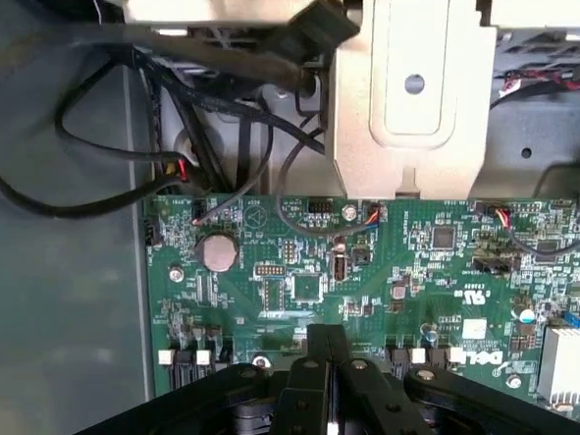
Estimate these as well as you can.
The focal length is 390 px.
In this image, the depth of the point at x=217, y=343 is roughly 9 in.
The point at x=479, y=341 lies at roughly 9 in from the camera.
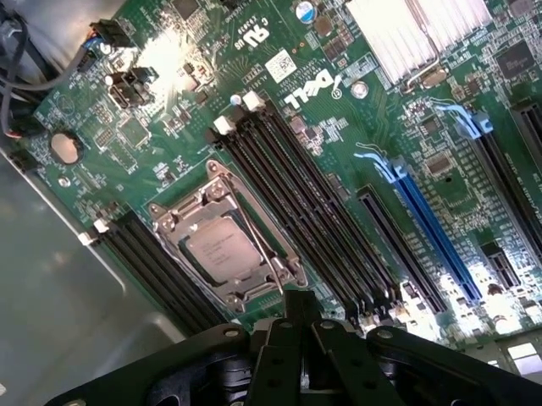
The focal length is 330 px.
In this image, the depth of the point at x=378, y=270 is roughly 8 in.
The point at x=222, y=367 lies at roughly 4 in from the camera.
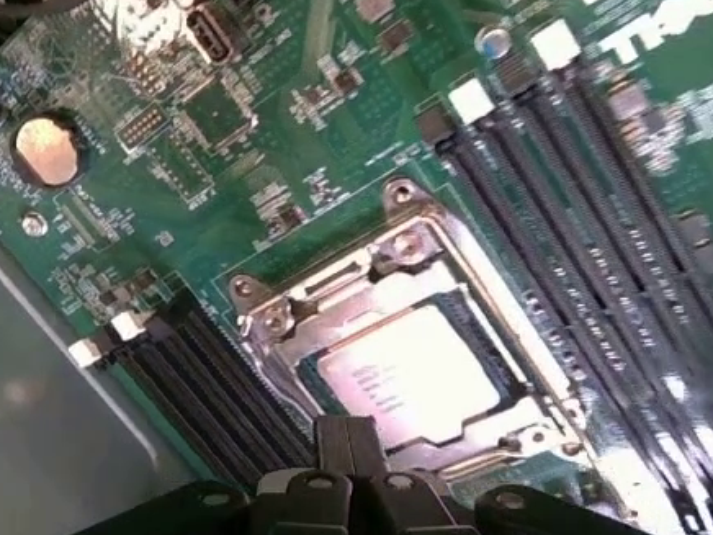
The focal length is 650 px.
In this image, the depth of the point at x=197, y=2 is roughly 6 in.
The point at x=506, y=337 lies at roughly 7 in from the camera.
